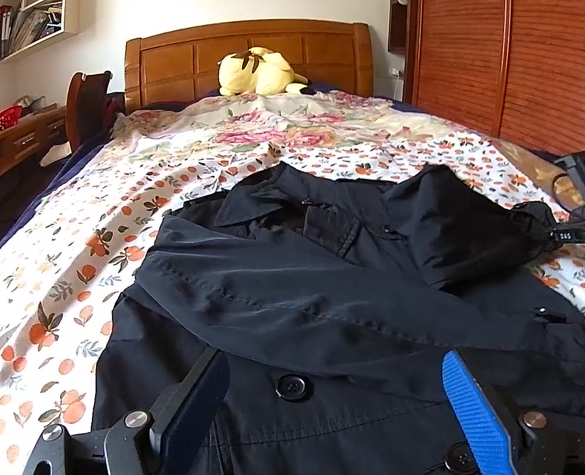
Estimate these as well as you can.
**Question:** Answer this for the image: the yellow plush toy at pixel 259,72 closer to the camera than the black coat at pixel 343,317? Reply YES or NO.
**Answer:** NO

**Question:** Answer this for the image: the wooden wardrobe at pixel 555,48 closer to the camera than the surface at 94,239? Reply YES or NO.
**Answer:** NO

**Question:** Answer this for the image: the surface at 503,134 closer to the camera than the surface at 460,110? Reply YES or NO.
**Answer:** YES

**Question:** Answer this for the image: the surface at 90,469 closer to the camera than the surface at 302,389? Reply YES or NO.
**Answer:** YES

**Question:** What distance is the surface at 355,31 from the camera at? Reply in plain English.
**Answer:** I'd estimate 166.5 cm.

